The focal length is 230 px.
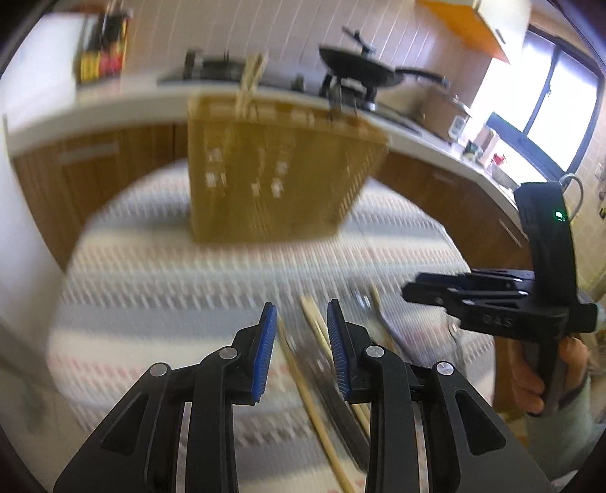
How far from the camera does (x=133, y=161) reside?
31.3cm

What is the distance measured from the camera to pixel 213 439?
0.041 meters

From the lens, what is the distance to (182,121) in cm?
30.2

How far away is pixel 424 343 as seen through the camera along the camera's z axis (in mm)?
235

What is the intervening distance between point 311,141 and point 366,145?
56 mm

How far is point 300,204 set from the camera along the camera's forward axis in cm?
23.2

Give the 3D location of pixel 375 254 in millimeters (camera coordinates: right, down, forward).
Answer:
(99, 4, 308)

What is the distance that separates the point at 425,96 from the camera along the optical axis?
0.920m

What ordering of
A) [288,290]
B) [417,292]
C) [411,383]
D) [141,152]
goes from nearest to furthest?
1. [411,383]
2. [417,292]
3. [288,290]
4. [141,152]

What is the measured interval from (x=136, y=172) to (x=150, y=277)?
10.57 inches

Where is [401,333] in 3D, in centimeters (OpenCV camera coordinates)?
(11.2, 9.3, 23.7)

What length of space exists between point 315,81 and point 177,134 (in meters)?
0.767

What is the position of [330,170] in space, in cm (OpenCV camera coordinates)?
(2.5, -7.6, 20.7)

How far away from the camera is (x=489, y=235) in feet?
2.439

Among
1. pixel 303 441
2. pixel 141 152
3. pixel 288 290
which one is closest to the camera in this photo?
pixel 303 441

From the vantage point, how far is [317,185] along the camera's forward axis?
8.61 inches

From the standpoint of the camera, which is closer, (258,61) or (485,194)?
(258,61)

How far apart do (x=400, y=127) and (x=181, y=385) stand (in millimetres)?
683

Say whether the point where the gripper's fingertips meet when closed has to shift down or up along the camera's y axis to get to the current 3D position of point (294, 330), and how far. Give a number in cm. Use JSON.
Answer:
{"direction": "down", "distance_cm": 3.8}

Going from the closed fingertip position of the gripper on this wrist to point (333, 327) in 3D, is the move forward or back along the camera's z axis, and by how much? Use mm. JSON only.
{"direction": "back", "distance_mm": 30}

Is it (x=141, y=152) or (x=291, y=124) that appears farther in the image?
(x=141, y=152)

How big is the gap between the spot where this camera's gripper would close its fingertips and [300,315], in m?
0.094

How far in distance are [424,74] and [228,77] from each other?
0.491 metres

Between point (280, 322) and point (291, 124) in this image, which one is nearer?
point (291, 124)

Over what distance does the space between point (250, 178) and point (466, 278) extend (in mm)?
220

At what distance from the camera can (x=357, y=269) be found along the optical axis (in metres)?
0.282

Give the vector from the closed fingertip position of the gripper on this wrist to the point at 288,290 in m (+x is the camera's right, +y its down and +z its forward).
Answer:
(-0.014, 0.005, 0.105)
